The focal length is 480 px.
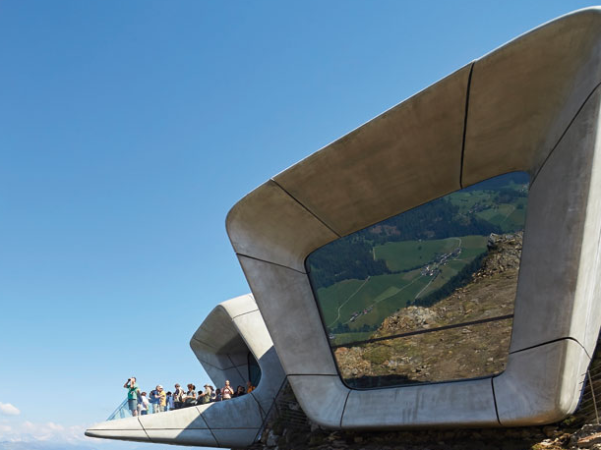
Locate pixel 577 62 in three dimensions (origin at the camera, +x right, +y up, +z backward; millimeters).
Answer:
(4829, 2825, -8687)

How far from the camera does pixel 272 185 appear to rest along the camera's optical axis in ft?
39.5

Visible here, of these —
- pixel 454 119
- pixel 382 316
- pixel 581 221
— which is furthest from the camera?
pixel 382 316

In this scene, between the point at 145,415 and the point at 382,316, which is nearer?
the point at 382,316

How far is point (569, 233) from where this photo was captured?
8.55 metres

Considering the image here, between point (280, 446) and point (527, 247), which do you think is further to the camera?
point (280, 446)

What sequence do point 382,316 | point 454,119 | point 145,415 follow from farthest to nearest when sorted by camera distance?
point 145,415 > point 382,316 > point 454,119

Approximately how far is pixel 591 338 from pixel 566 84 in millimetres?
4867

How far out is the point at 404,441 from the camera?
1138cm

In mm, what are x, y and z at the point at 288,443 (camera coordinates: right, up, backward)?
(-351, -6522, -13844)

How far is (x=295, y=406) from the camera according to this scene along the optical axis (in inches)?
587

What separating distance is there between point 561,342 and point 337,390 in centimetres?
583

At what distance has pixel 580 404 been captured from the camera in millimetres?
9241

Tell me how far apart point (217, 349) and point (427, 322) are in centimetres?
1588

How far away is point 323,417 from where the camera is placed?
12217 millimetres

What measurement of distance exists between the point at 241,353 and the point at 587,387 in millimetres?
17903

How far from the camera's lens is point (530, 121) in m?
9.67

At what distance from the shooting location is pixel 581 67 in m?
8.66

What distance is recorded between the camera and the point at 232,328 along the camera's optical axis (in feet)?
73.8

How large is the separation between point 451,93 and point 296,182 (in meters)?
4.07

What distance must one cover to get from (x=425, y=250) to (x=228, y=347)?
15565 millimetres

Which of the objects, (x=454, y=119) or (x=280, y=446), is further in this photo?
(x=280, y=446)

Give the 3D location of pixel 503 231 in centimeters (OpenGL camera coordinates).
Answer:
(443, -15, -1065)
